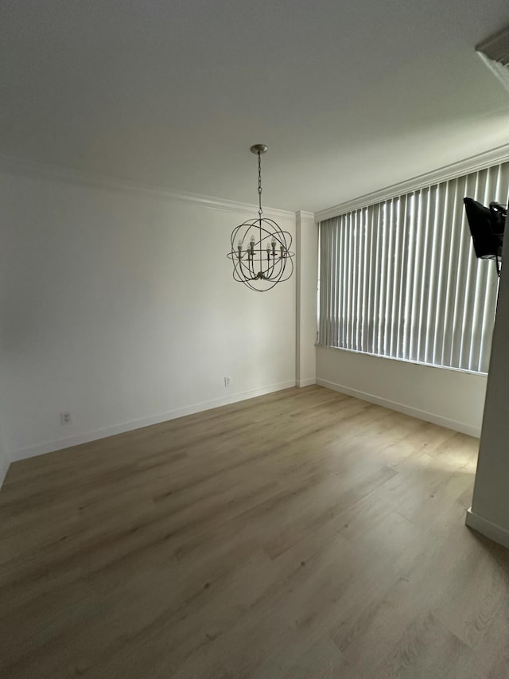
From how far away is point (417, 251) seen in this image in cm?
307

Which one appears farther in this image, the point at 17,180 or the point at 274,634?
the point at 17,180

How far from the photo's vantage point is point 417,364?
3203 millimetres

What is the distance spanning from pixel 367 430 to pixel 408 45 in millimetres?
2914

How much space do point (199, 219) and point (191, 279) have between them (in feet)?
2.32

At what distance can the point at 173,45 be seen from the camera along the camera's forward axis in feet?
4.29

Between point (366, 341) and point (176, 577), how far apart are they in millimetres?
3198

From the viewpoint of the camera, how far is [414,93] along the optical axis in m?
1.66

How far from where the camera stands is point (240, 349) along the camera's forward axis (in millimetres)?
3828

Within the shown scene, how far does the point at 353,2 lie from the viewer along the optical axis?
3.70 ft

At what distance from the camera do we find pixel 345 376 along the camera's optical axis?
160 inches

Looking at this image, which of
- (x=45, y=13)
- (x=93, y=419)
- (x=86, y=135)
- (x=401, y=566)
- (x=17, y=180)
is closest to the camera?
(x=45, y=13)

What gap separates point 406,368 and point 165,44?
11.3 ft

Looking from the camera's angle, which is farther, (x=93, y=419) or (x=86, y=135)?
(x=93, y=419)

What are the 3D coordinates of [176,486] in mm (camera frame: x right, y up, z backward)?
(-604, -1146, -2186)

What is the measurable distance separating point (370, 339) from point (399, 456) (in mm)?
1597

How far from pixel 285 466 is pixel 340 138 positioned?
8.65ft

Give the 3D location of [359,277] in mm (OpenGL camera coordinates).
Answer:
(1391, 819, -3705)

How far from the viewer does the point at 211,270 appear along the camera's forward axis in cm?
345

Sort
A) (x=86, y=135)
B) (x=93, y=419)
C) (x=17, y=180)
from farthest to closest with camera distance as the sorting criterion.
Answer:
1. (x=93, y=419)
2. (x=17, y=180)
3. (x=86, y=135)

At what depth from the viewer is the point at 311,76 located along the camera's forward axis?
1.50 metres

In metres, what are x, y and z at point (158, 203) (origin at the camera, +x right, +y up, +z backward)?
(-1.04, 1.47, -3.04)

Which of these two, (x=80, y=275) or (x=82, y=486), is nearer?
(x=82, y=486)
